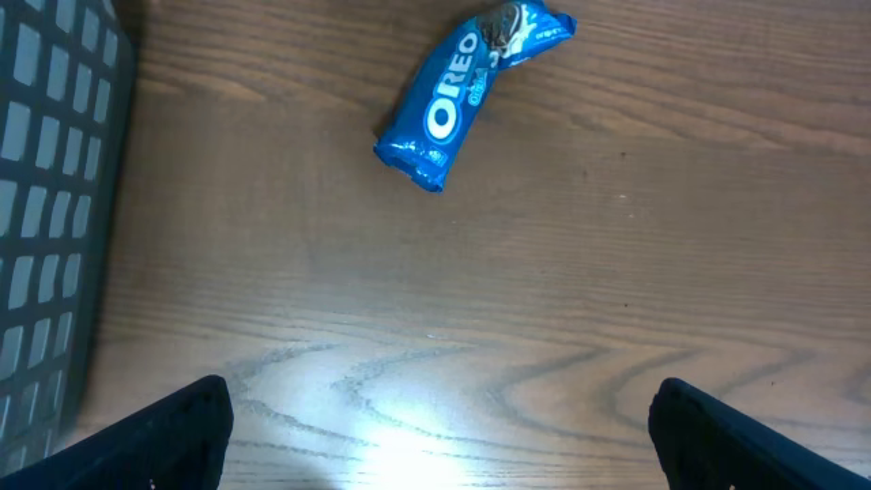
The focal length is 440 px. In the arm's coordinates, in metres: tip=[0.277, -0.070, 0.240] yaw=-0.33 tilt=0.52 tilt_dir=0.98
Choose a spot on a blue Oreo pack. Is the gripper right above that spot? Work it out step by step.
Blue Oreo pack: at (500, 38)
Spot straight below the gripper: (388, 301)
Gap right in the picture ≈ 0.074 m
Gap up in the picture ≈ 0.192 m
Picture right, in the arm's axes = (cos(yaw), sin(yaw)) = (cos(-0.33), sin(-0.33)) = (0.946, -0.324)
Picture up, in the arm's axes = (-sin(yaw), cos(yaw)) = (0.324, 0.946)
Move = gap right × picture right + gap up × picture up = 0.074 × (0.946, -0.324) + 0.192 × (0.324, 0.946) = (0.132, 0.158) m
Goal = tip + move = (0.277, -0.070) + (0.132, 0.158) = (0.409, 0.088) m
Distance to move = √(0.132² + 0.158²) = 0.206 m
Lined up (within 0.02 m)? 0.206 ≥ 0.02, so no
